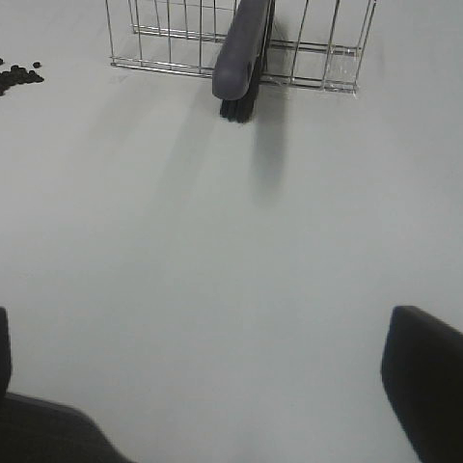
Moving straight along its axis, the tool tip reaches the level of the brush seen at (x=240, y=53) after 11.4 inches.
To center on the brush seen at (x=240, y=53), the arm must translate right.
